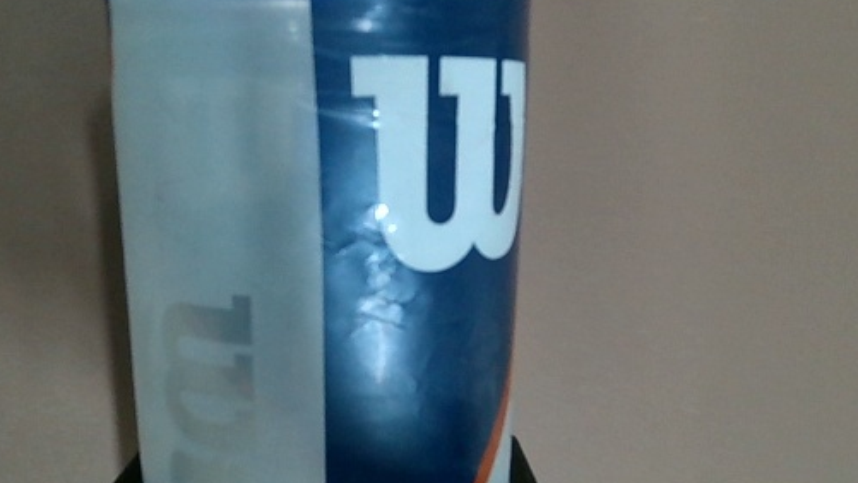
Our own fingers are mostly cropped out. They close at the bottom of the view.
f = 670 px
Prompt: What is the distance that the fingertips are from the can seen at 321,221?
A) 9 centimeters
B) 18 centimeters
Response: A

